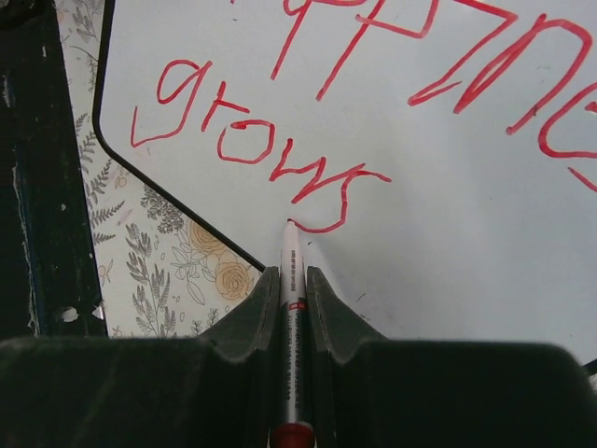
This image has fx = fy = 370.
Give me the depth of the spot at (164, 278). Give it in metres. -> about 0.274 metres
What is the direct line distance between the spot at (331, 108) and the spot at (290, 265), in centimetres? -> about 7.3 centimetres
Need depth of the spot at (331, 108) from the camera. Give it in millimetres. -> about 162 millimetres
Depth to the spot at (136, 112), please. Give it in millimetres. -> about 210 millimetres
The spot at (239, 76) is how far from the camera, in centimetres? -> about 17.4 centimetres
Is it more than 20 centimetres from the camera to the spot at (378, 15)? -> no
